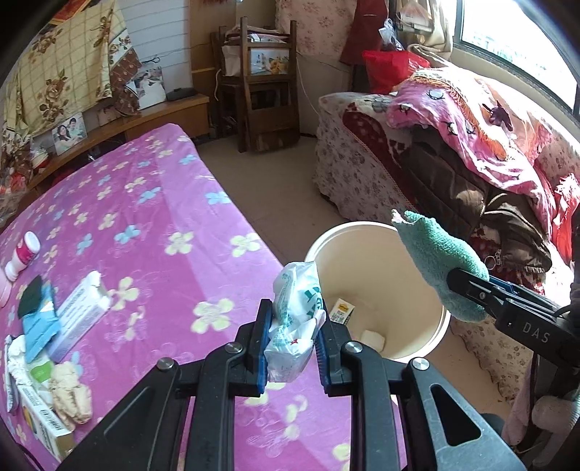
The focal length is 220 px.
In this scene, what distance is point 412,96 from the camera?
0.410m

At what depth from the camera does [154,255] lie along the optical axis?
0.230 meters

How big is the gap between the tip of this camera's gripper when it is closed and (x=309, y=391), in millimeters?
83

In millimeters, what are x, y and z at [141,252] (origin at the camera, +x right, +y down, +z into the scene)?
(-184, 5, 232)

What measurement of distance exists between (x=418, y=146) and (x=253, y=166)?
3.150 ft

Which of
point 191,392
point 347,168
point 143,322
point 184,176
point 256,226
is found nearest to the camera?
point 191,392

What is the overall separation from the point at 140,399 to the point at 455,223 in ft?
1.962

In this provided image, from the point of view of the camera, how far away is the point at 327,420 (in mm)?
135

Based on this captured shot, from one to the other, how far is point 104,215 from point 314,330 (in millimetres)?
384

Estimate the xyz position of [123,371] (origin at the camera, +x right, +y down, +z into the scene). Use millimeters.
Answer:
(-155, 115, 140)

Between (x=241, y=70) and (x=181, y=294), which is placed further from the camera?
(x=241, y=70)

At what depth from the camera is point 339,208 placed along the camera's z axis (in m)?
0.923

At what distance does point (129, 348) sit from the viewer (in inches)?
6.18

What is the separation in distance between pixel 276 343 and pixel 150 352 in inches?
5.99

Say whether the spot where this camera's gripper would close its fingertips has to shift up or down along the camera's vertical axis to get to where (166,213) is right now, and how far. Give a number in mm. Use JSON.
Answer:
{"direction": "up", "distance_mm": 86}

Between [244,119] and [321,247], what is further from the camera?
[244,119]

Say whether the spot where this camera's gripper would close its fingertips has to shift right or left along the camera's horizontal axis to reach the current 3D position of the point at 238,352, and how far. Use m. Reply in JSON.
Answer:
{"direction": "left", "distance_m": 0.019}

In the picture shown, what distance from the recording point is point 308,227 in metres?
0.898

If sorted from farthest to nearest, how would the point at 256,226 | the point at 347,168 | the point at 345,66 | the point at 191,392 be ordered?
the point at 345,66 → the point at 256,226 → the point at 347,168 → the point at 191,392

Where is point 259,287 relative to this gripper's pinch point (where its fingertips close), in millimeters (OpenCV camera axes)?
(-29, 3, 83)

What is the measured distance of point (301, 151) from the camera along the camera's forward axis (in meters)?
1.361

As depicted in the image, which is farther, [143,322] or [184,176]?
[184,176]

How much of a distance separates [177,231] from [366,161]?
617 millimetres

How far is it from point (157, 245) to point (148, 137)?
480 millimetres

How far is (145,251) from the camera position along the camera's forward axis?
23.3cm

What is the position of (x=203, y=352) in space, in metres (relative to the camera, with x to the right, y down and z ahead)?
(-0.074, 0.089, 0.167)

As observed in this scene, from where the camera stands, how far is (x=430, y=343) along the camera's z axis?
25.6cm
